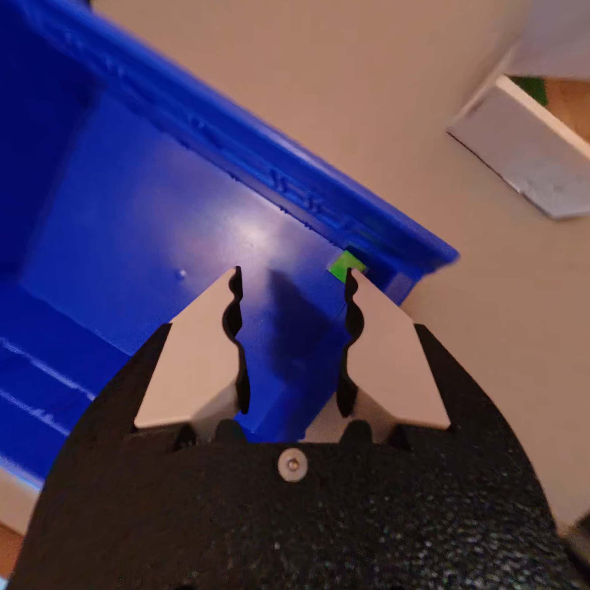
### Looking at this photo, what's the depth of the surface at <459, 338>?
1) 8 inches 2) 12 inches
1

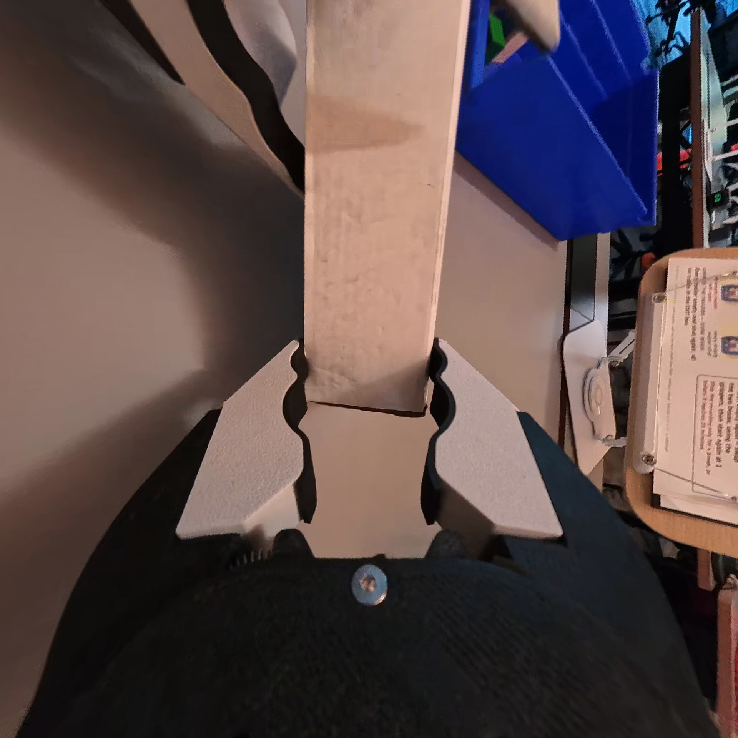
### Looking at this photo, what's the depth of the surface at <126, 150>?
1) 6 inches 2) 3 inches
1

